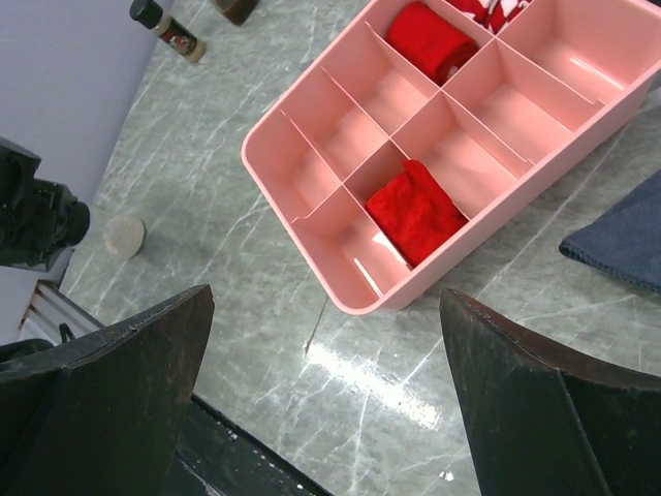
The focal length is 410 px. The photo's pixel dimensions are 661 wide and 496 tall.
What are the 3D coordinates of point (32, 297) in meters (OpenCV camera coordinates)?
(-0.545, 0.091, 0.714)

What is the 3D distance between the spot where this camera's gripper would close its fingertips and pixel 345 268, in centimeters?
25.5

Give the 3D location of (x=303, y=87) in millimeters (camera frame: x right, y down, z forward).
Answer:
(-36, -161, 411)

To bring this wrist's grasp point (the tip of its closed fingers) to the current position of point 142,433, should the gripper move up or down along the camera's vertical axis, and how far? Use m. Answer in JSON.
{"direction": "down", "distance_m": 0.027}

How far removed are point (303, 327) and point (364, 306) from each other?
0.111 metres

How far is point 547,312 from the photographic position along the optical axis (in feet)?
1.090

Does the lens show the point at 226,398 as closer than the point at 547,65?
No

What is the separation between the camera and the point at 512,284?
0.350 metres

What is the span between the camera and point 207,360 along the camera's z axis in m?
0.495

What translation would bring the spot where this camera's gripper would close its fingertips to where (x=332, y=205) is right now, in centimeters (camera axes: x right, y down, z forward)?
(-0.1, -5.8, 24.0)

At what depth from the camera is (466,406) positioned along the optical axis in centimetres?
11.6

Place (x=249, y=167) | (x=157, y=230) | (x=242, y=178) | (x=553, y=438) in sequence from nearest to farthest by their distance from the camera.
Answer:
(x=553, y=438)
(x=249, y=167)
(x=242, y=178)
(x=157, y=230)

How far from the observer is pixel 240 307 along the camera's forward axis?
1.601 ft

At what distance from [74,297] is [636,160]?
76.7 centimetres

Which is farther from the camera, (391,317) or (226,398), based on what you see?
(226,398)

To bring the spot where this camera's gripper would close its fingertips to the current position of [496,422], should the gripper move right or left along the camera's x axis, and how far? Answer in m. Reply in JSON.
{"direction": "right", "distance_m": 0.042}

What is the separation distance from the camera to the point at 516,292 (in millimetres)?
347

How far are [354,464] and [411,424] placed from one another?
7.0cm

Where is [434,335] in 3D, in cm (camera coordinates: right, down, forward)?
(8.8, 8.2, 37.2)

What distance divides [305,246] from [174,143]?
37.8 centimetres

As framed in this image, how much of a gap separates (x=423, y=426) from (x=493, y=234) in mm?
183

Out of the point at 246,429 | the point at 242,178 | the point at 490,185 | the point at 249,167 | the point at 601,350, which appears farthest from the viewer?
the point at 242,178

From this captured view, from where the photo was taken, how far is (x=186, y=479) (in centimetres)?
46.0

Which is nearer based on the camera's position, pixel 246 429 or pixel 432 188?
pixel 432 188

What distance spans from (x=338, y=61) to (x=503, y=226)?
0.230 meters

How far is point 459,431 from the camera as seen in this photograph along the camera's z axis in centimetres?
34.4

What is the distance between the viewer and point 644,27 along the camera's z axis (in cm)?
27.9
